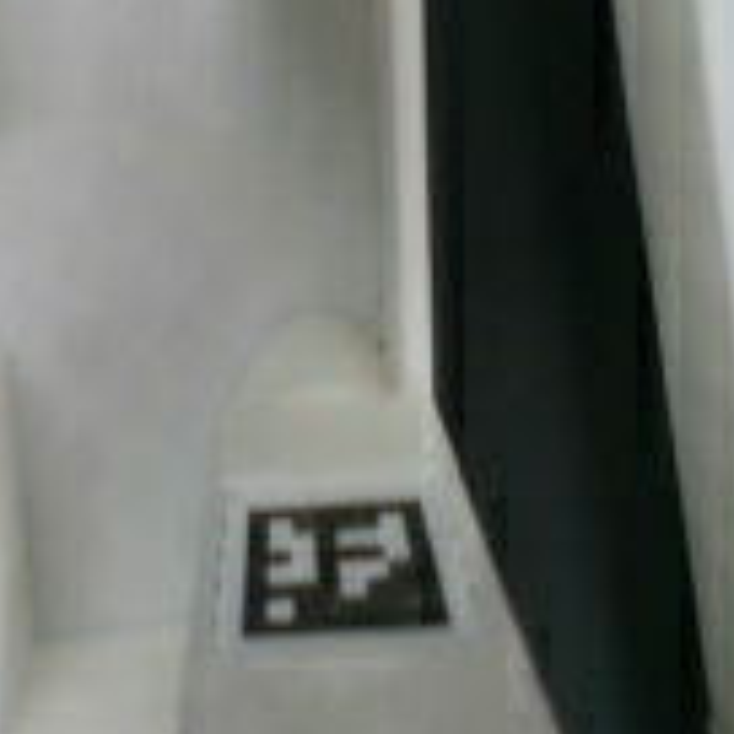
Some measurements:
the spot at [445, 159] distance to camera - 14.5 centimeters.
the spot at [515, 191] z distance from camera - 14.8 centimeters.
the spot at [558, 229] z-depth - 15.0 centimeters.
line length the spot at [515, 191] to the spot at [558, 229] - 0.9 centimeters.
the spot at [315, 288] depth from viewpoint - 14.3 centimeters.
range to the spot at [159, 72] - 13.5 centimeters.
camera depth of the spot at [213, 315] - 14.2 centimeters.
